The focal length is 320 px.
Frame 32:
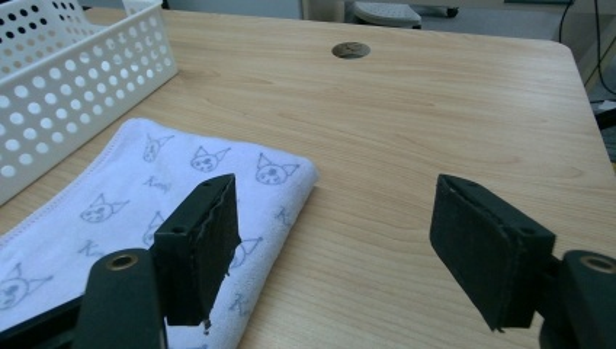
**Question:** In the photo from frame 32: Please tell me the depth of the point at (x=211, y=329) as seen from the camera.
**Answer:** Roughly 15.0cm.

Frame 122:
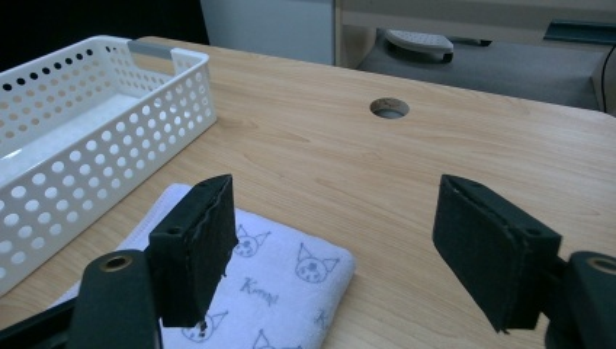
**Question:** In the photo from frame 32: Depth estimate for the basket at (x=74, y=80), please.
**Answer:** That's 27.8cm.

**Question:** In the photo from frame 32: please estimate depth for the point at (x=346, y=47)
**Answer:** Approximately 41.3cm.

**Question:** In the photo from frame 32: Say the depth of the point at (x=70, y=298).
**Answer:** 16.9cm.

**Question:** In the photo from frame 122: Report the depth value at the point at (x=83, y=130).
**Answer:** Maybe 40.8cm.

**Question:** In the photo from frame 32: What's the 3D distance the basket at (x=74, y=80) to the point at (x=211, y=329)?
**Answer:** I'd say 25.9cm.

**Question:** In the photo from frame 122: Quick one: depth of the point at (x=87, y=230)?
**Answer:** Approximately 28.7cm.

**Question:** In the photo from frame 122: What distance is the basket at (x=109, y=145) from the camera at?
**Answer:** Estimated at 27.9cm.

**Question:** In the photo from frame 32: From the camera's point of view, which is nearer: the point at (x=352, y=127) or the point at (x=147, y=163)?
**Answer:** Pretty sure it's the point at (x=147, y=163).

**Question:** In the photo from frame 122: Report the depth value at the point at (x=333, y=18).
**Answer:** Approximately 138.0cm.

